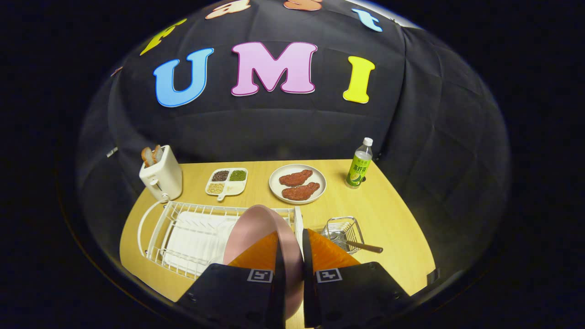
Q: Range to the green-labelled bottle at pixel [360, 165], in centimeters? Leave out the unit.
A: 46
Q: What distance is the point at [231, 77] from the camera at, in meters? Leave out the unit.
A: 0.44
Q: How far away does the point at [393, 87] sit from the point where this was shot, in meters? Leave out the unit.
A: 0.59
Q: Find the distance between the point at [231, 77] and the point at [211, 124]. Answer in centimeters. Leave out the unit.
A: 25
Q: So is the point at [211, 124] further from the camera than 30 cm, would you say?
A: yep
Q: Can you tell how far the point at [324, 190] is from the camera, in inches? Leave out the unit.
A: 21
